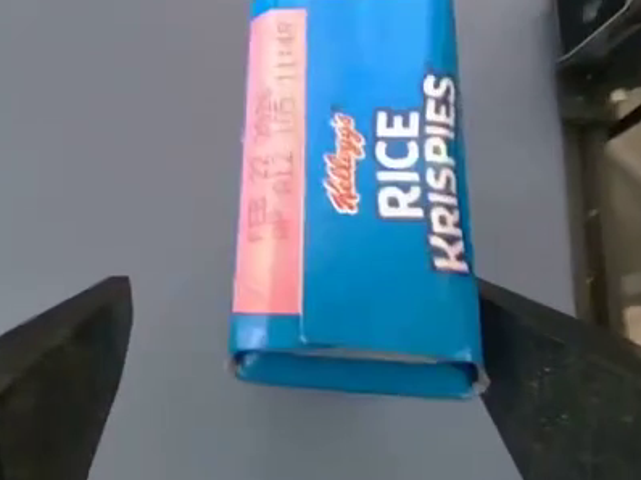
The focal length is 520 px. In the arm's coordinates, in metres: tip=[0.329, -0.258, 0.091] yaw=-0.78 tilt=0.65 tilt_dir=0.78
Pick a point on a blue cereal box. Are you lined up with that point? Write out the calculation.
Blue cereal box: at (356, 300)
Spot straight below the gripper: (295, 298)
Gap right in the picture ~ 0.005 m
Gap up in the picture ~ -0.005 m
Picture right, in the arm's axes = (cos(yaw), sin(yaw)) = (cos(-0.78), sin(-0.78)) = (0.711, -0.703)
Picture up, in the arm's axes = (-sin(yaw), cos(yaw)) = (0.703, 0.711)
Move = gap right * picture right + gap up * picture up = 0.005 * (0.711, -0.703) + (-0.005) * (0.703, 0.711) = (0.000, -0.007) m
New position = tip + move = (0.329, -0.258) + (0.000, -0.007) = (0.329, -0.265) m
Distance to move = sqrt(0.000**2 + (-0.007)**2) = 0.007 m
Lined up (within 0.02 m)? 0.007 < 0.02, so yes
